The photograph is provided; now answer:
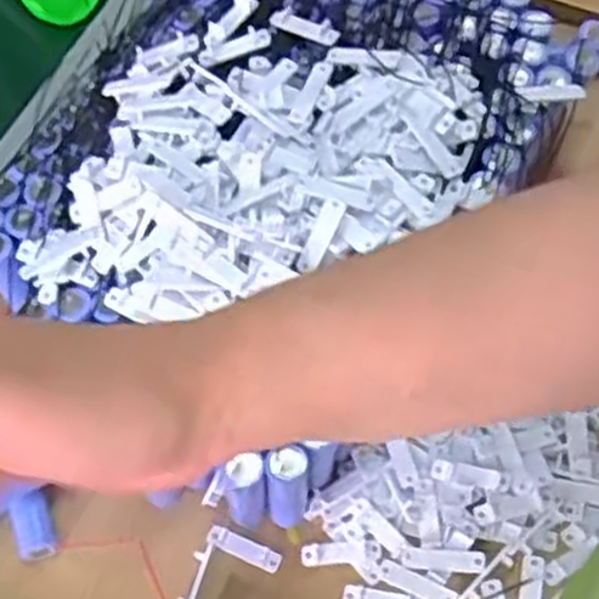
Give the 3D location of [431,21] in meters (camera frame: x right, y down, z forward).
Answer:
(0.069, -0.143, 0.488)

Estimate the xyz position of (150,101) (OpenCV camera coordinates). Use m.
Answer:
(-0.074, -0.097, 0.461)

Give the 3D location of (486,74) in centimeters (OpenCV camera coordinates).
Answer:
(9.3, -11.0, 46.1)

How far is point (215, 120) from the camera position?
452 millimetres

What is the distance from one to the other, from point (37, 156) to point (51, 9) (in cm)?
18.3

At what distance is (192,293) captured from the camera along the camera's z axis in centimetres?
39.6

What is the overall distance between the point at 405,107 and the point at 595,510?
0.678ft

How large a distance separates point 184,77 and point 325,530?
0.238 metres

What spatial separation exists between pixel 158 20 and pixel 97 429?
1.143 feet

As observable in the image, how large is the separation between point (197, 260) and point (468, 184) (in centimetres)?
12.9

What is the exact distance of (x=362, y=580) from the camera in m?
0.401

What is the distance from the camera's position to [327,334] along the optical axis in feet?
0.829

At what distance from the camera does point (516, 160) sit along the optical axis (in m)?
0.439

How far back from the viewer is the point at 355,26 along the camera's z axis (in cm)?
48.8

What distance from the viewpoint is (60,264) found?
417 millimetres

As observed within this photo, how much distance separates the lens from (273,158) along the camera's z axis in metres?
0.438

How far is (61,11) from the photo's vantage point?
0.603 m

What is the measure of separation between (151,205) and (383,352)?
186 mm
